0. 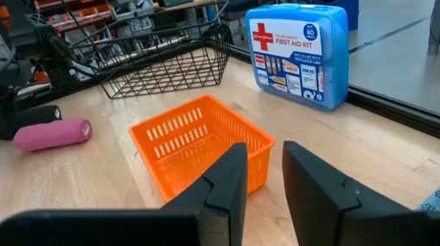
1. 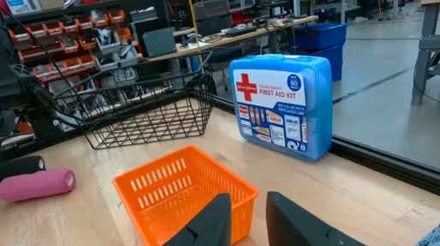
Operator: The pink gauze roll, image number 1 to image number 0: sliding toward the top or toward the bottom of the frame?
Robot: Toward the top
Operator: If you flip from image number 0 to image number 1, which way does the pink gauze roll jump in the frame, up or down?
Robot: Down
